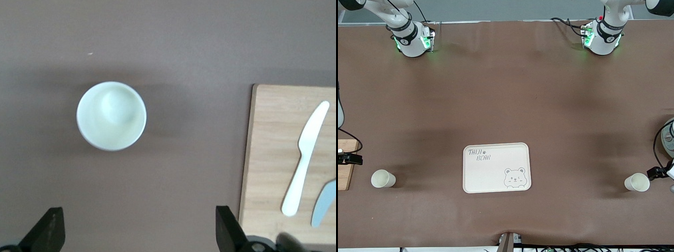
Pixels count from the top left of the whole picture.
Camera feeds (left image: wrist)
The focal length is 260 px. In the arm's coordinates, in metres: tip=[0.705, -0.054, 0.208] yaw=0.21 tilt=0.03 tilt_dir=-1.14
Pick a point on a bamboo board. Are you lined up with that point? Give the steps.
Bamboo board: at (281, 155)
Spot straight below the gripper: (146, 136)
Error right in the image ≈ 0.191 m
Error up in the image ≈ -0.028 m
Image right, in the arm's axes = (cos(yaw), sin(yaw)) = (cos(0.21), sin(0.21)) = (0.978, 0.208)
Image up, in the arm's axes = (-sin(yaw), cos(yaw)) = (-0.208, 0.978)
Move = error right · image right + error up · image up = 0.191 · (0.978, 0.208) + (-0.028) · (-0.208, 0.978) = (0.193, 0.012) m
New position = tip + move = (0.705, -0.054) + (0.193, 0.012) = (0.898, -0.042) m
Length of the move = √(0.193² + 0.012²) = 0.193 m
Lined up (within 0.02 m)? 0.193 ≥ 0.02, so no
